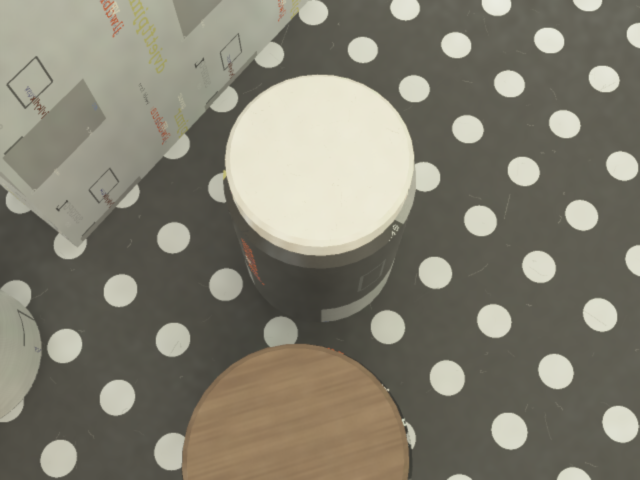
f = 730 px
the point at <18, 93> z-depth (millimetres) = 285
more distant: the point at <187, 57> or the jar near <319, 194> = point at <187, 57>
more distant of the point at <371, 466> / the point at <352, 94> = point at <352, 94>
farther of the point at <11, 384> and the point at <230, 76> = point at <230, 76>
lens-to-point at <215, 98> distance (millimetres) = 431
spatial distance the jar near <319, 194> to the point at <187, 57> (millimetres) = 140
